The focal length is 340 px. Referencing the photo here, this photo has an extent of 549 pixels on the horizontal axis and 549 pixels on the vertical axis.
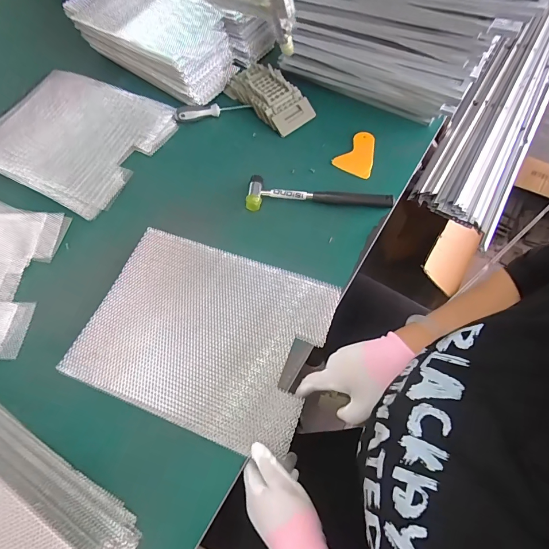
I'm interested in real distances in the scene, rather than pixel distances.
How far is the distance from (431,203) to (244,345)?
1.805 ft

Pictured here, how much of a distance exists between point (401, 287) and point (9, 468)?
1.153 metres

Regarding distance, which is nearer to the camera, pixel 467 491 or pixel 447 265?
pixel 467 491

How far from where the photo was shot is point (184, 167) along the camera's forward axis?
615mm

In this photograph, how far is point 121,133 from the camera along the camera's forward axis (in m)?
0.648

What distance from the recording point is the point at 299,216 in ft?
1.920

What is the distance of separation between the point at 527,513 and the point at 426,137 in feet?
2.019

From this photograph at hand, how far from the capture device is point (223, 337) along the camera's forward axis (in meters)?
0.489

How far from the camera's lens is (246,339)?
48.5cm

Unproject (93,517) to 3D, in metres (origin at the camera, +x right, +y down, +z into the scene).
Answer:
(-0.197, 0.264, 0.368)

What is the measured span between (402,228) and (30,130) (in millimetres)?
1015

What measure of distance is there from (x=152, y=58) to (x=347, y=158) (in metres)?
0.421

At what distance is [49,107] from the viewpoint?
0.683m

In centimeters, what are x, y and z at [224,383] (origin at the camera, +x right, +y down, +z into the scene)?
(-6.8, 14.7, 45.5)

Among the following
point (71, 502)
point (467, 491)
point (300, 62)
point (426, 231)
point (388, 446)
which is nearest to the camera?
point (467, 491)

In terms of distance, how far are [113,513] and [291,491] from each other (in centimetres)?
20.8

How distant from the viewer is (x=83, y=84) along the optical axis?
697 mm

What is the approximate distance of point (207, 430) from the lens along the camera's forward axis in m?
0.430

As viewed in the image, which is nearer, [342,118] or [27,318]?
[27,318]

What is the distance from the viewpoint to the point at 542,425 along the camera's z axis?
23.4 centimetres

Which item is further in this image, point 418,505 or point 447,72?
point 447,72

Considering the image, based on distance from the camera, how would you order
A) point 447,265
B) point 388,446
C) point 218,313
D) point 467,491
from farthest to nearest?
point 447,265 > point 218,313 > point 388,446 > point 467,491

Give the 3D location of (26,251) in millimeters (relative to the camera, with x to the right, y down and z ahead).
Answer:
(-410, -38, 559)
